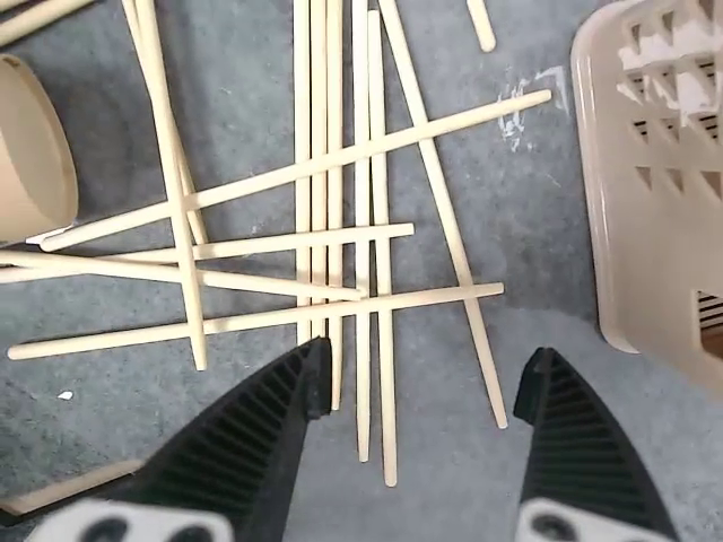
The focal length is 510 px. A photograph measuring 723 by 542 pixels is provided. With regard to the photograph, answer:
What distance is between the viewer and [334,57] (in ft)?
0.610

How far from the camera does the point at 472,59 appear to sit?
0.641 ft

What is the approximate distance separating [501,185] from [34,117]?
166 mm

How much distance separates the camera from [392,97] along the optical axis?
19.5 cm

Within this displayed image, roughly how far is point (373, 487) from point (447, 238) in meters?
0.120

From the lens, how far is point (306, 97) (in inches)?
7.40

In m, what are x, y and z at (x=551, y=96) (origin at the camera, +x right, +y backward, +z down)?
(0.071, -0.202, -0.069)

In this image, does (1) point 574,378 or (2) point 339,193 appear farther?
(2) point 339,193

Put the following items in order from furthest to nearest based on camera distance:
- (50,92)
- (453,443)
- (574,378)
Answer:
(453,443) → (50,92) → (574,378)

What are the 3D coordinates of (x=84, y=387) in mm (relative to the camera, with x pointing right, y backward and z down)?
(-117, -208, 47)

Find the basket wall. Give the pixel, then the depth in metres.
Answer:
(655,171), 0.169 metres

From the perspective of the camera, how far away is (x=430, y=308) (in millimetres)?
217

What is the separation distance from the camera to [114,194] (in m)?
0.191

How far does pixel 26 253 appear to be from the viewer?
18.9 cm

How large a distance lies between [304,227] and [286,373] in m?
0.092

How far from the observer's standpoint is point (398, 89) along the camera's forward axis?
0.640 ft

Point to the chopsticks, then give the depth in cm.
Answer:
(340,227), 20.0 cm

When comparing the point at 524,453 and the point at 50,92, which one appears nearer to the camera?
the point at 50,92
